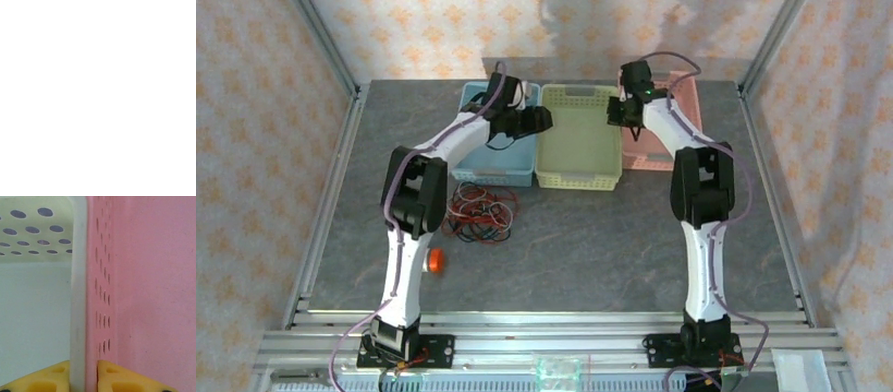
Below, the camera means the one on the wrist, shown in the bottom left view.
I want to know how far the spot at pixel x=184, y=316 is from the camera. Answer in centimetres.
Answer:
14.6
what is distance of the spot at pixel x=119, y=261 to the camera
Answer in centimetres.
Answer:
15.7
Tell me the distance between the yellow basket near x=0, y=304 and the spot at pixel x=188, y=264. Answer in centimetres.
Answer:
16.0
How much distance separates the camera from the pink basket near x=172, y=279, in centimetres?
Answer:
15.1
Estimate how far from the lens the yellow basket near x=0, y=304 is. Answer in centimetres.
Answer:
16.7
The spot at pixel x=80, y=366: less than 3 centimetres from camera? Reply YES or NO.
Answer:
NO
